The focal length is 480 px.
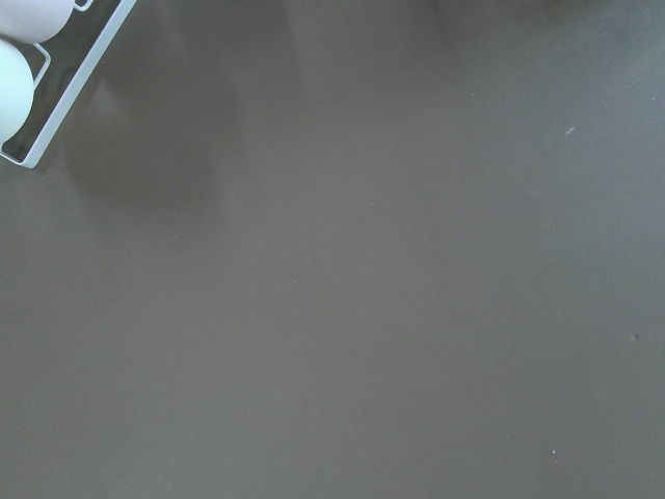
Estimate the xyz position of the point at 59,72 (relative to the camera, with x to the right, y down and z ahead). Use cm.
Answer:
(-21.8, -14.4, 38.4)

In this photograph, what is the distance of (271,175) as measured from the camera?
1.247 feet

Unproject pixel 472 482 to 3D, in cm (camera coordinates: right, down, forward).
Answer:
(10.6, 17.6, 36.8)

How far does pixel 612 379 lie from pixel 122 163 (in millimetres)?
417

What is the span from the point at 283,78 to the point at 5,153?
22.7 centimetres

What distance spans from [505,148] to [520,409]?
202mm

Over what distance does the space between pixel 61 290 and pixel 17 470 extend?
143 millimetres

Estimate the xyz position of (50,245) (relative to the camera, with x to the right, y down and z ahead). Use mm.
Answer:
(-222, -5, 379)

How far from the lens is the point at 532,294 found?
374 millimetres

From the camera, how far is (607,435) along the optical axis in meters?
0.369

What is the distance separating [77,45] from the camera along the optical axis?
1.262 feet

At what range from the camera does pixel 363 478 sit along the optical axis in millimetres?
370

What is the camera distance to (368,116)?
1.251 ft

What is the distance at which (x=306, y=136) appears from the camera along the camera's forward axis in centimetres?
38.1

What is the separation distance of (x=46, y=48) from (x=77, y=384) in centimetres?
26.8

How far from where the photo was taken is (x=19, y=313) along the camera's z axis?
37.7 centimetres

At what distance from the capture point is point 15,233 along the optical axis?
14.96 inches

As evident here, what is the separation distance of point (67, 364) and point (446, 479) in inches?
12.04
